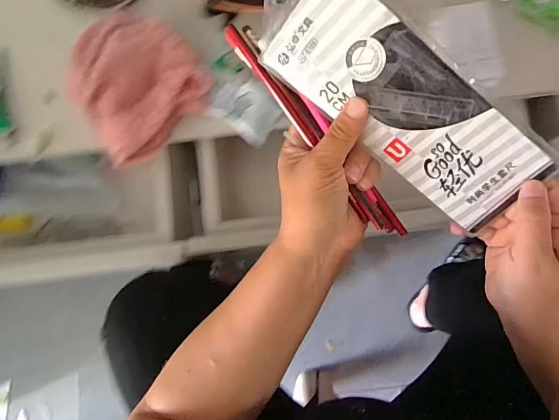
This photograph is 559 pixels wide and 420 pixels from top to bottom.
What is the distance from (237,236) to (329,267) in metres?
0.234

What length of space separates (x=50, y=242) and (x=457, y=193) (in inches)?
24.52

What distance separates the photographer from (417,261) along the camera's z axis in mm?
1036

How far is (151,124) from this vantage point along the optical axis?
47.3 cm

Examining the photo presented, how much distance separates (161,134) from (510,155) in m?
0.376

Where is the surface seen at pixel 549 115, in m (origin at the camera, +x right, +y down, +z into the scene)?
(0.383, -0.134, 0.519)

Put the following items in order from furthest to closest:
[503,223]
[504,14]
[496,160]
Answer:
1. [504,14]
2. [503,223]
3. [496,160]

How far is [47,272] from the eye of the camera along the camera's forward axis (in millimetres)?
715

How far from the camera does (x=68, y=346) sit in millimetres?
1058

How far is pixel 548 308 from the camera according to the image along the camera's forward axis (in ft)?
0.893

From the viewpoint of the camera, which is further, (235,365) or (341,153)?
(235,365)

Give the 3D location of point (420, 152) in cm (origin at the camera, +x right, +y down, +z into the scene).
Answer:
(10.5, -4.2, 28.2)

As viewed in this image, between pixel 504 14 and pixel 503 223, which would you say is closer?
pixel 503 223

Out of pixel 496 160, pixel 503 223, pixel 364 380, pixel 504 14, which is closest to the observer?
pixel 496 160

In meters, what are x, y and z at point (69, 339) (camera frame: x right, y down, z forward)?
(-0.507, 0.318, 1.059)

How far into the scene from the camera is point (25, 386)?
1.007 m

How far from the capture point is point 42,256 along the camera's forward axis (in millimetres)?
690

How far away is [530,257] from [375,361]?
0.594 metres

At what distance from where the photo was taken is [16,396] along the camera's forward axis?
0.989m

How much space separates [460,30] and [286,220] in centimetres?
34.4

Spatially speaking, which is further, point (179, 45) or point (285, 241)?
point (179, 45)

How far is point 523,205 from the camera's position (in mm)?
267

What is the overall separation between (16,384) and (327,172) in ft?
3.425
